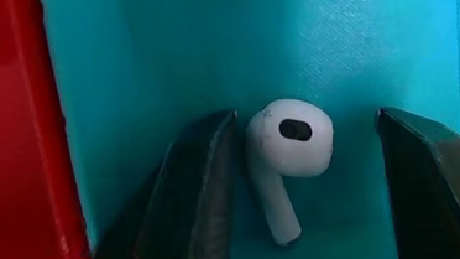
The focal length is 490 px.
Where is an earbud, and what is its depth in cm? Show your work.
Position in the image: (286, 153)
Edge pixels: (289, 99), (289, 244)
Span in the image = 244 - 99 = 145 px
Actual span ≈ 2.9 cm
Distance from the camera = focal length × actual span / span in the image = 490 × 2.9 / 145 = 9.8 cm
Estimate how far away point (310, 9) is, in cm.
9.2
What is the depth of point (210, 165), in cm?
7.0
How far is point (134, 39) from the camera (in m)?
0.088
